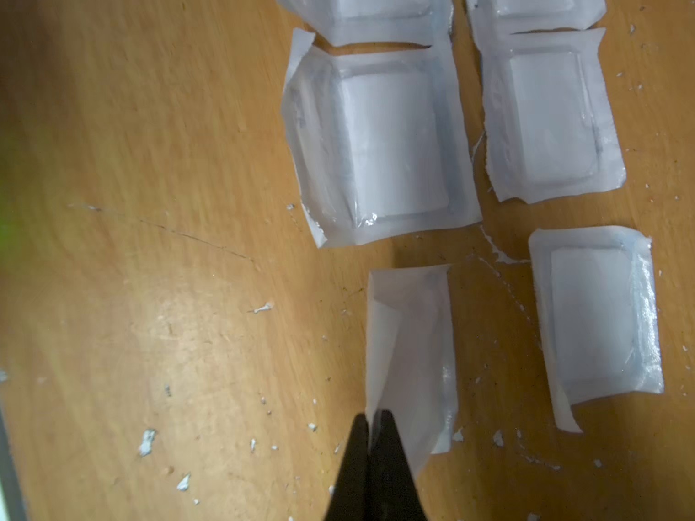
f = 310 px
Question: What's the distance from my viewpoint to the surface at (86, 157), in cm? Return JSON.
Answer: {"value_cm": 15.0}

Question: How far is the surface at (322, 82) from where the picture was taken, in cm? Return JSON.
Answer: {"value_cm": 15.5}

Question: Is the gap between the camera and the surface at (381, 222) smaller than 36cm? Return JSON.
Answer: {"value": true}

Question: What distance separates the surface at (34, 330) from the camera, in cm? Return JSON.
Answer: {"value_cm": 14.6}

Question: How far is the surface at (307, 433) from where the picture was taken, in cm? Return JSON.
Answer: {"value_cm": 16.0}

